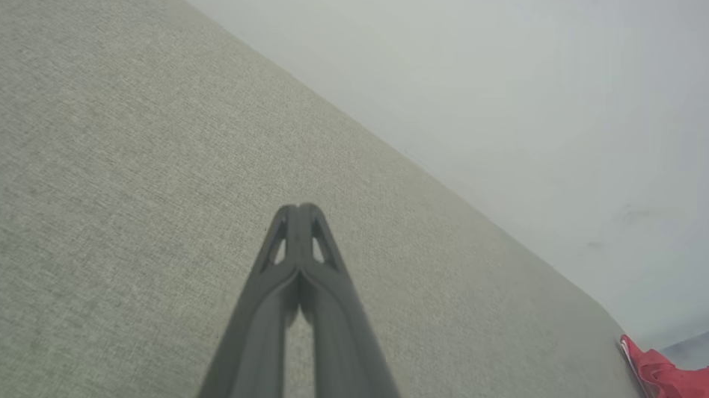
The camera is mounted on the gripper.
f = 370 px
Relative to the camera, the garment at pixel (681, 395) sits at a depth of 46.5 cm.
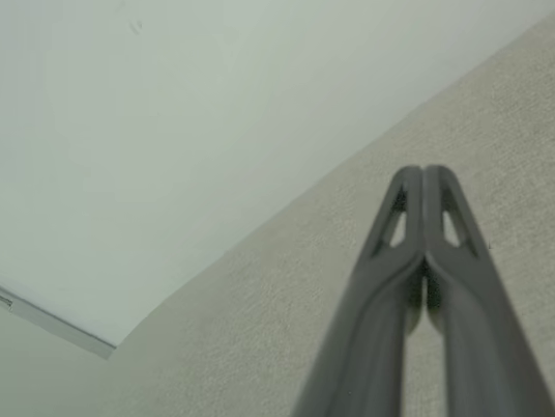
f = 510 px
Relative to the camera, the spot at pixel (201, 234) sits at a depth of 95.3 cm.
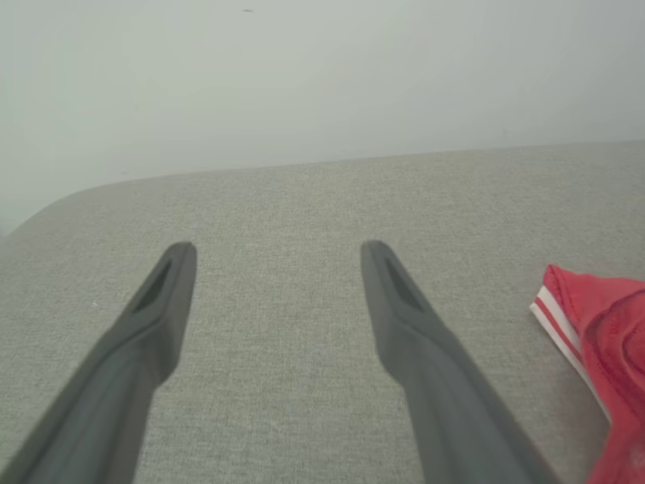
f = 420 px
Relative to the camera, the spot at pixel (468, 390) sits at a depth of 6.8 cm.
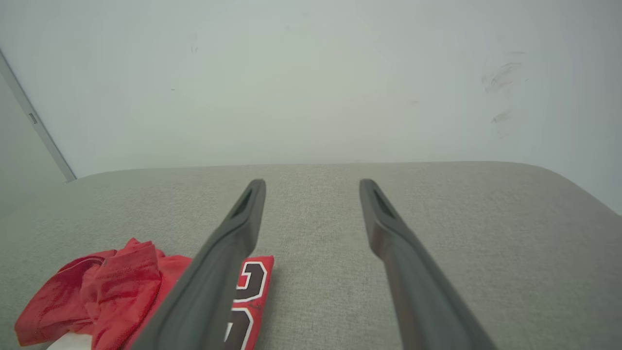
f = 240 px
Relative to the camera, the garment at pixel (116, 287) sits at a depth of 21.0 cm.
